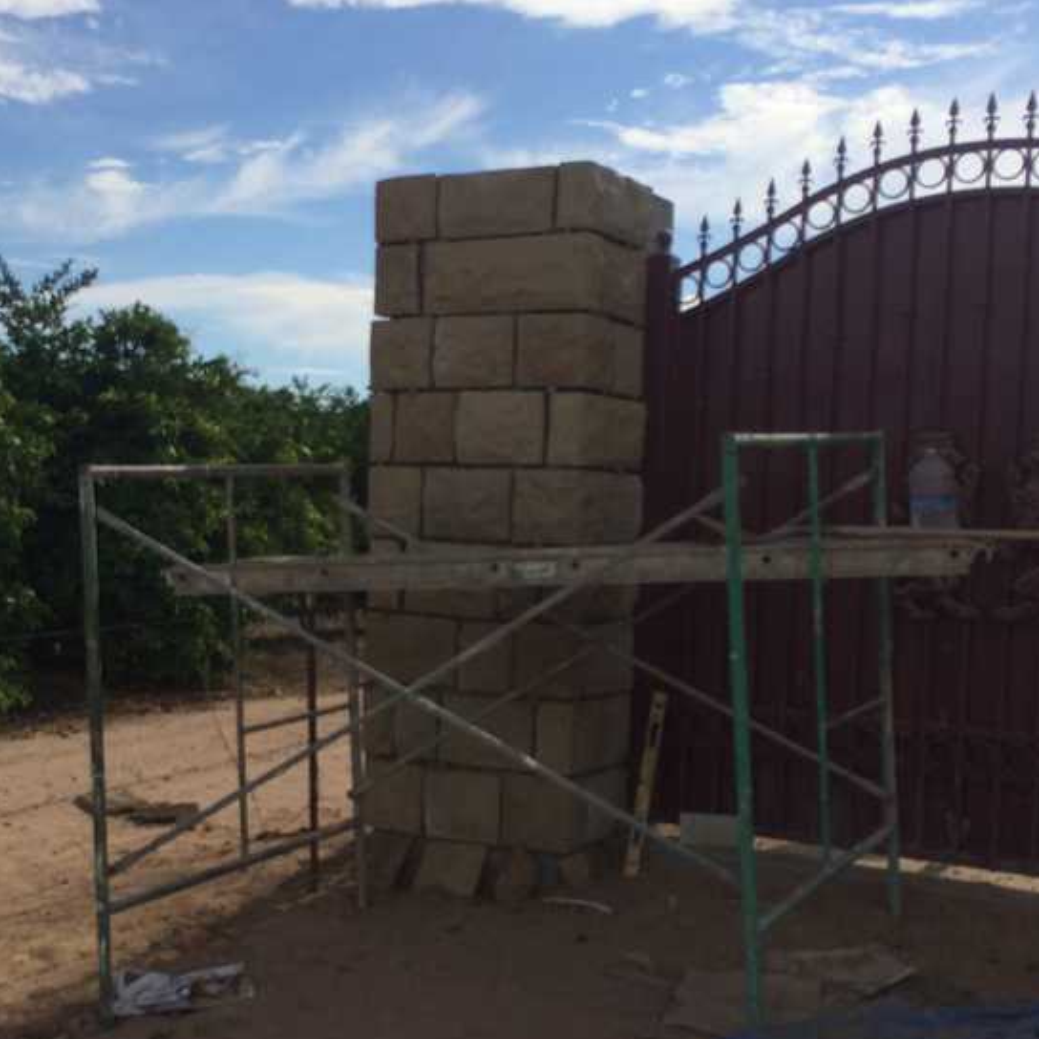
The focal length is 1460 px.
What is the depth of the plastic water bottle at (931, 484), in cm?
601.6
